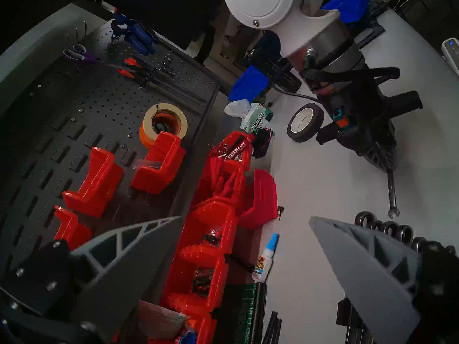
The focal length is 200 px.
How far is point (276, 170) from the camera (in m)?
0.574
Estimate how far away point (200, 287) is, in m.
0.435
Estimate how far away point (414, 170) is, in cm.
26.4
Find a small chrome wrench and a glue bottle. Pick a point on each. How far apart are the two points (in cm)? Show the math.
Small chrome wrench: pixel (394, 212), depth: about 26.2 cm
Glue bottle: pixel (264, 263), depth: about 40.9 cm
Difference across the image: about 22.0 cm
Depth difference = 40.9 - 26.2 = 14.7 cm
Total distance = sqrt(difference across the image^2 + depth difference^2) = sqrt(22.0^2 + 14.7^2) = 26.5 cm
